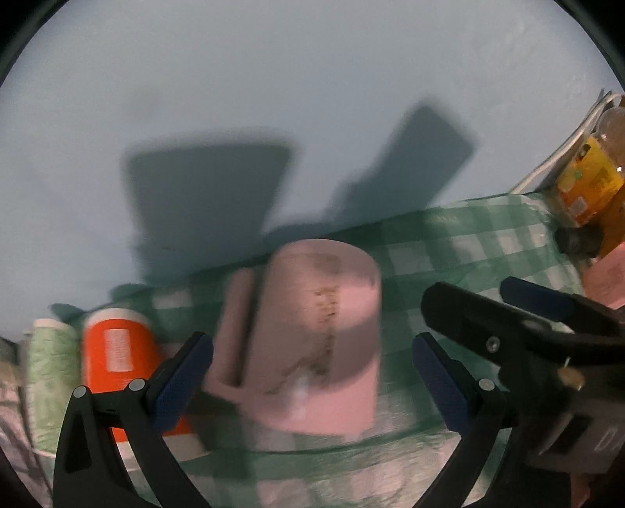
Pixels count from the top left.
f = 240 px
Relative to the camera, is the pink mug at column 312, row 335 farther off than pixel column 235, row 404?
no
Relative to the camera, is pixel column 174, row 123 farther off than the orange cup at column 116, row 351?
no
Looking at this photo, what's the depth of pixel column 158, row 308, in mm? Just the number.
178
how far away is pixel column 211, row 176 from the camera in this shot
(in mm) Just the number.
112
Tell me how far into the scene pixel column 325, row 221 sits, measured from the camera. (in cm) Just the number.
18.4
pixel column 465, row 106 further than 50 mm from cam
yes
